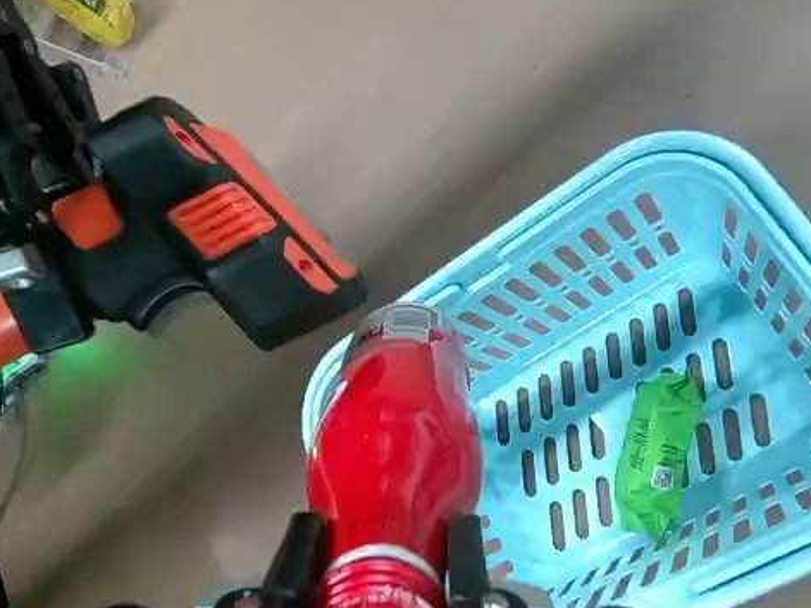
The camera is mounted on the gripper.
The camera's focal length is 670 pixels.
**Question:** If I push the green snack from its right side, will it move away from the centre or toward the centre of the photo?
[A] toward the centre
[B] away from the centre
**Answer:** [A] toward the centre

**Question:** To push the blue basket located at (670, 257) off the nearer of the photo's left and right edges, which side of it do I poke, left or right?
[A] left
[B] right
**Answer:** [A] left

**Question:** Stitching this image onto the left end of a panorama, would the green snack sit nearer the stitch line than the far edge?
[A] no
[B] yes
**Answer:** [B] yes

